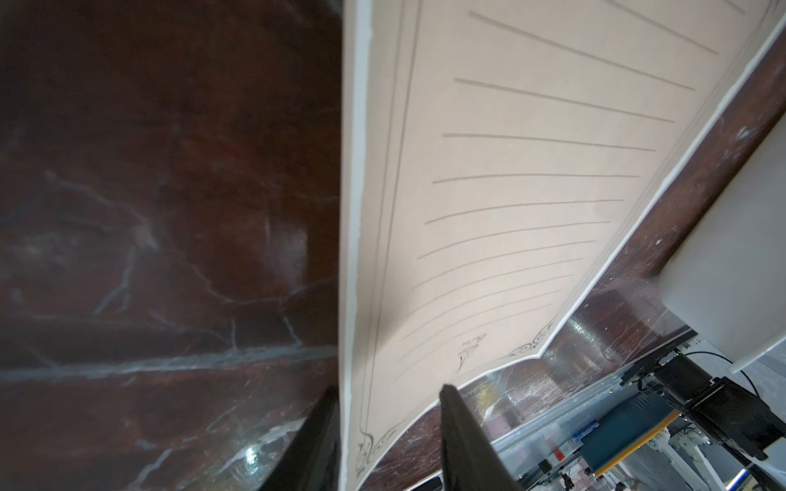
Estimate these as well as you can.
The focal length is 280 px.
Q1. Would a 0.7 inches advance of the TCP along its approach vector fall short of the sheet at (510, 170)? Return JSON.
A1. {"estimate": true}

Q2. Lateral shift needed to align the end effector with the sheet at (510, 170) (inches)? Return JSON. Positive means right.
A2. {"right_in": 1.5}

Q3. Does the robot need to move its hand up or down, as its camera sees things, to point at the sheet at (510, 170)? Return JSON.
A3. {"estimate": "up"}

